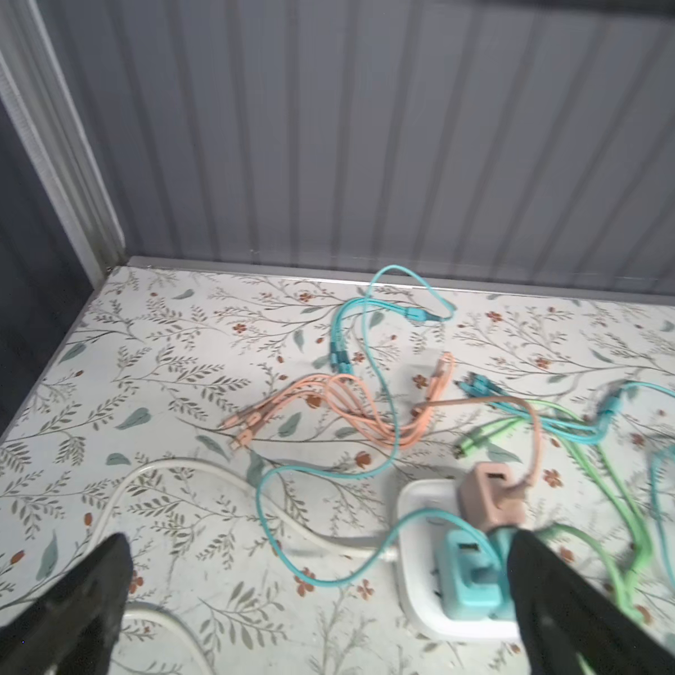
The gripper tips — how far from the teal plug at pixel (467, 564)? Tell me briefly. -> 17.8 cm, roughly.
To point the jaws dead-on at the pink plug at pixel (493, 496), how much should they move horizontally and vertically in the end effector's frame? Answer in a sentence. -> You'd move 11.9 cm right and 11.5 cm down.
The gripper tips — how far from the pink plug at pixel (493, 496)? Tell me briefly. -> 20.4 cm, roughly.
